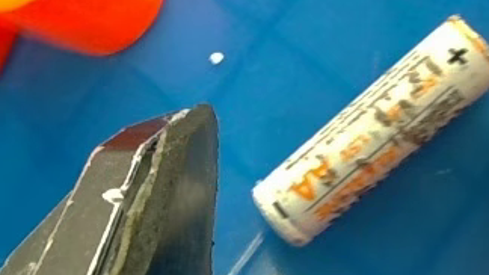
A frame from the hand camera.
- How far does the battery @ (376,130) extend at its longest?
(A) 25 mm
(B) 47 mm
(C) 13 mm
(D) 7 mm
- (B) 47 mm
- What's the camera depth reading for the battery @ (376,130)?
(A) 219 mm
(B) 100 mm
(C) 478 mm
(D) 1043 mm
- (B) 100 mm
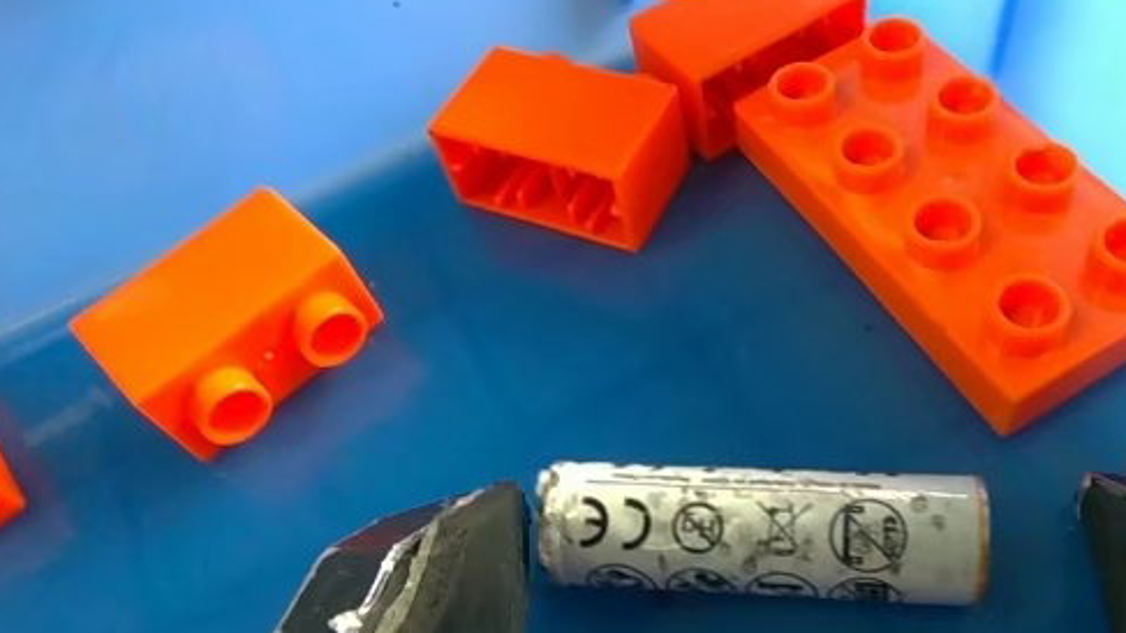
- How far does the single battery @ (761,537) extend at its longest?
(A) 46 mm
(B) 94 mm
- (A) 46 mm
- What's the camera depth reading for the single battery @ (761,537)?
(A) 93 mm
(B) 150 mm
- (A) 93 mm
